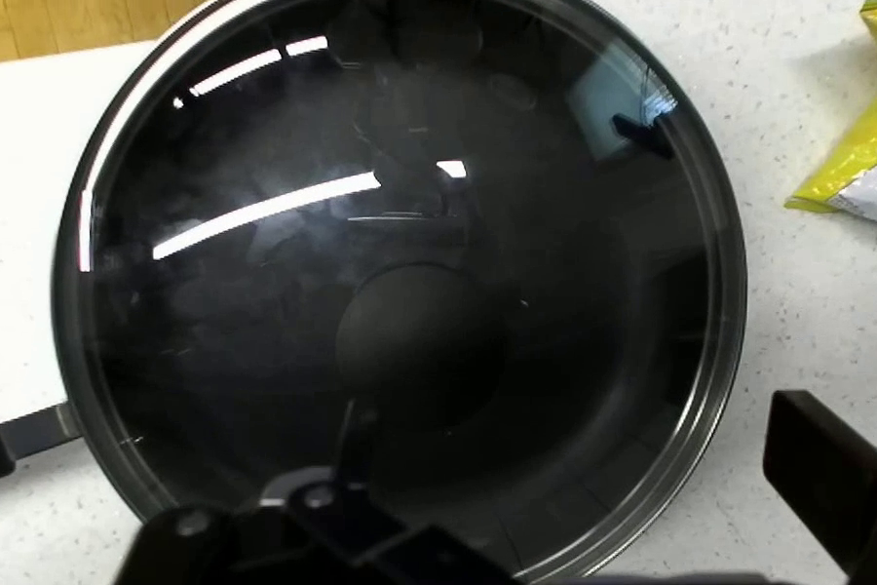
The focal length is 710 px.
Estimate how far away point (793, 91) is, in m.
0.348
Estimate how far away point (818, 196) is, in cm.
34.6
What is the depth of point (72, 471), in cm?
35.4
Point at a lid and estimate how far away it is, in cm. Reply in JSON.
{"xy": [520, 274], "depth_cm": 33.8}
